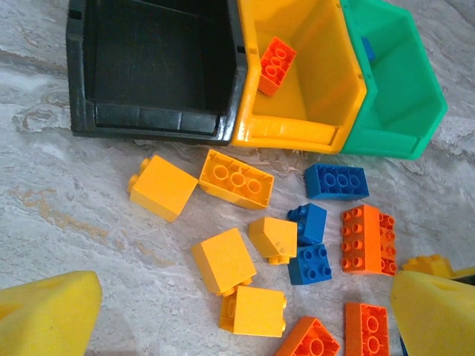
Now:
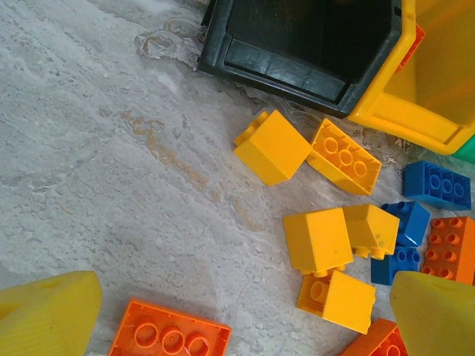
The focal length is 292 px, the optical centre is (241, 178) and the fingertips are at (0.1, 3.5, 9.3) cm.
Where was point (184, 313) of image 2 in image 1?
out of view
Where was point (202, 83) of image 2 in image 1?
[89, 143]
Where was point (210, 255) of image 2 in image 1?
[122, 301]
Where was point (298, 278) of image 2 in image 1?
[217, 300]
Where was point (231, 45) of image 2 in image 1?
[96, 109]
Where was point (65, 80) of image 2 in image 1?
out of view
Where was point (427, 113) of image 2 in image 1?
[303, 123]
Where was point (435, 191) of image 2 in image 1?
[333, 188]
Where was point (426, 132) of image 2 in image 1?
[308, 139]
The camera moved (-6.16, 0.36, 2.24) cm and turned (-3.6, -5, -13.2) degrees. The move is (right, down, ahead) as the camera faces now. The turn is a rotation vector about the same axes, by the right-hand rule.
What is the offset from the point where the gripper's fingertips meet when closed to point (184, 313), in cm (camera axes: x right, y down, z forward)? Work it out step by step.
Match in image 1: out of view, so can't triangulate
Depth ≈ 18.1 cm
Right of the camera = (x - centre x) × depth / focal length = (184 - 241) × 18.1 / 292 = -3.5 cm
Down from the camera = (y - centre y) × depth / focal length = (313 - 178) × 18.1 / 292 = 8.4 cm
Offset = (right, down, depth) - fingertips = (-3.5, 8.4, 18.1) - (0.1, 3.5, 9.3) = (-3.6, 4.9, 8.8) cm
Between the fingers? no
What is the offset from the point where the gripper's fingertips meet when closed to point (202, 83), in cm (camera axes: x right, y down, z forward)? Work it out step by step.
Match in image 1: (89, 143)
Lens distortion: small
With the camera's turn undone = (89, 143) rotated by (3.6, 5, 13.2) degrees = (132, 96)
Parallax in x = 132 - 202 = -70 px
Pixels from centre = 132 - 241 = -109 px
Depth = (focal length × move right - pixels from centre × move ahead) / parallax = (292 × (-6.16) - (-109) × 2.24) / (-70) = (-1798.72 - (-244.16)) / (-70) = -1554.56 / (-70) = 22.2 cm
Right of the camera = (x - centre x) × depth / focal length = (202 - 241) × 22.2 / 292 = -3.0 cm
Down from the camera = (y - centre y) × depth / focal length = (83 - 178) × 22.2 / 292 = -7.2 cm
Offset = (right, down, depth) - fingertips = (-3.0, -7.2, 22.2) - (0.1, 3.5, 9.3) = (-3.1, -10.7, 12.9) cm
Between the fingers? no
